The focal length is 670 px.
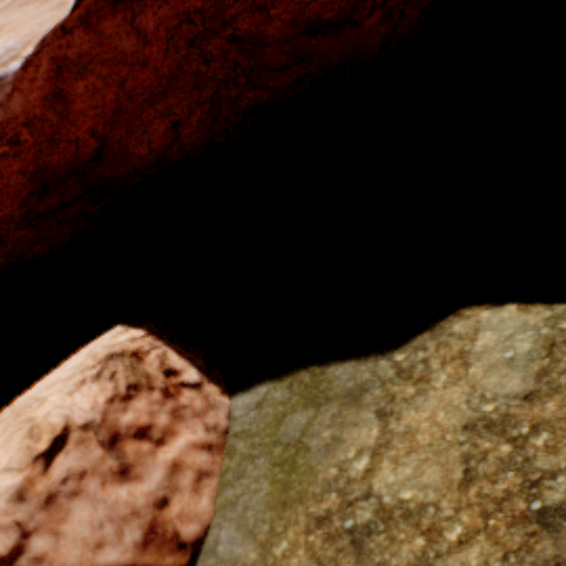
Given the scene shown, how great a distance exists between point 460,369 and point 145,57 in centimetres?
1171

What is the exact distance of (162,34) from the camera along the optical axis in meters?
18.0

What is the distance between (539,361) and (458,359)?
1457mm

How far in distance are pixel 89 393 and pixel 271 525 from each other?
4.82m

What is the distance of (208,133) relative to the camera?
21.0 m

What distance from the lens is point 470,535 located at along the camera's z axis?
34.3ft

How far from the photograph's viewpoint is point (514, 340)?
12628 millimetres

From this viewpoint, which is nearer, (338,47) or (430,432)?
(430,432)

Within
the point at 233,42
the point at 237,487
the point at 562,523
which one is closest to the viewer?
the point at 562,523

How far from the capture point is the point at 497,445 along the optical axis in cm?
1133

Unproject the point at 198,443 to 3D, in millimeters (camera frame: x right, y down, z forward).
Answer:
(-1800, 3408, 13655)

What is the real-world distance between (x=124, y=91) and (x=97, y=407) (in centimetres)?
929

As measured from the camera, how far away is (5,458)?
12725mm

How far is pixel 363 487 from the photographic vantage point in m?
11.8

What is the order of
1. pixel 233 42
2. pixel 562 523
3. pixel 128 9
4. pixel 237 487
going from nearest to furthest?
pixel 562 523 → pixel 237 487 → pixel 128 9 → pixel 233 42

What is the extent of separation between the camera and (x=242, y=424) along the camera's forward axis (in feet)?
45.8

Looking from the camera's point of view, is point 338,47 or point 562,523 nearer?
point 562,523

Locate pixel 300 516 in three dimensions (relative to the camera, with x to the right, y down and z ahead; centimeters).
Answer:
(30, 432, 1190)

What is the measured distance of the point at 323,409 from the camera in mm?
13345

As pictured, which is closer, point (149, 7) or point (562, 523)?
point (562, 523)

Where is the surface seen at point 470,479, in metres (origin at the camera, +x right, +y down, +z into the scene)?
(3.11, 3.34, 11.10)

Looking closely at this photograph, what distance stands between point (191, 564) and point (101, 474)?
2479mm

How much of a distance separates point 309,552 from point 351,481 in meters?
1.48
